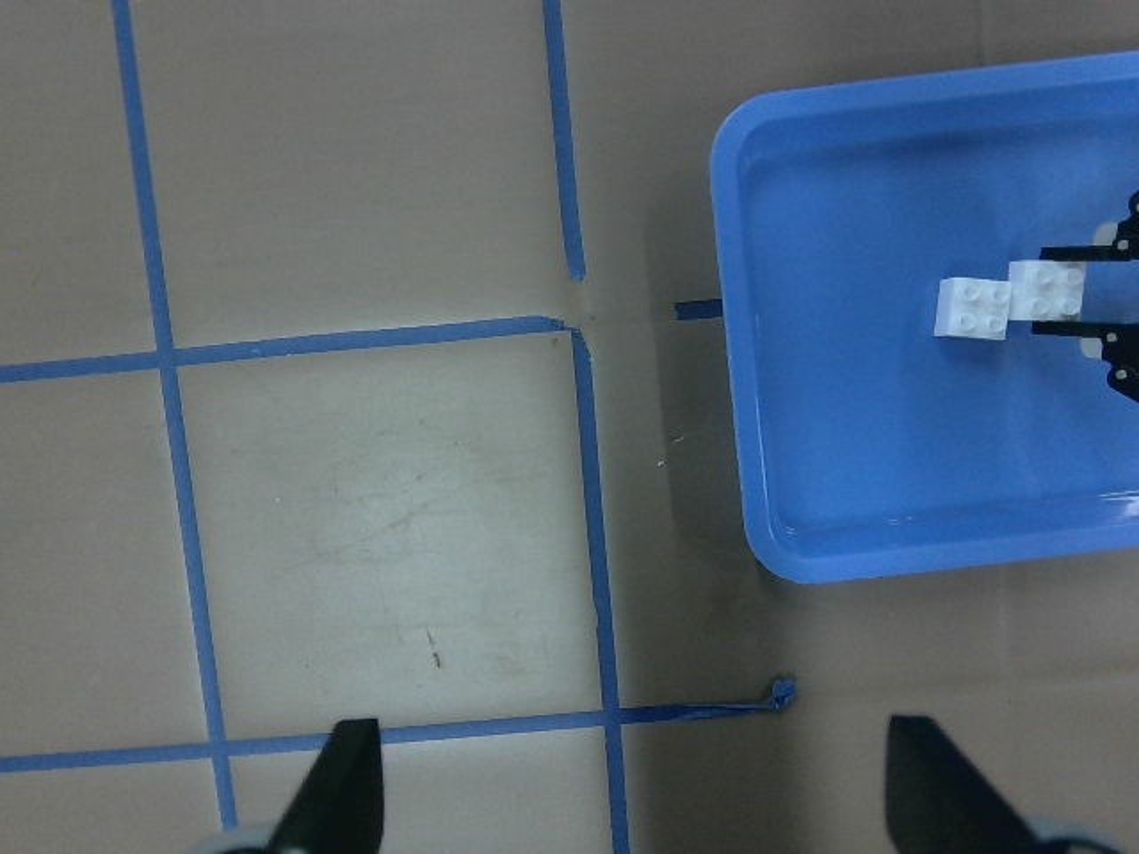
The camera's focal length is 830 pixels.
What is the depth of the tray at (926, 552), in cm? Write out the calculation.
Actual span: about 26.1 cm
Edges: (919, 78), (968, 566)
Span in pixels = sqrt((968 - 919)^2 + (566 - 78)^2) = 490 px
Distance from the camera = focal length * actual span / span in pixels = 830 * 26.1 / 490 = 44.2 cm
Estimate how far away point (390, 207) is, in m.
0.471
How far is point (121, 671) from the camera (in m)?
0.499
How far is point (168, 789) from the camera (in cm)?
50.6
